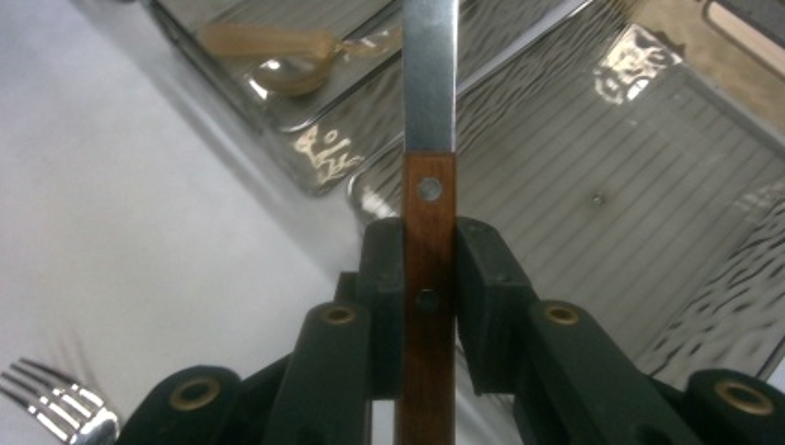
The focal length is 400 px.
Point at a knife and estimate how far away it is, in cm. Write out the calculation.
Pixel: (428, 251)
Edge pixels: (402, 222), (454, 222)
Size in the image = 454 - 402 = 52 px
True size ≈ 1.1 cm
Distance from the camera = focal length · true size / size in the image = 400 · 1.1 / 52 = 8.5 cm
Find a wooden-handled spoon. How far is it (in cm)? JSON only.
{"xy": [278, 56], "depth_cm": 25.2}
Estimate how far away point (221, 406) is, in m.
0.05
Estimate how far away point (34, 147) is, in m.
0.24
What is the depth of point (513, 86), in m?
0.21
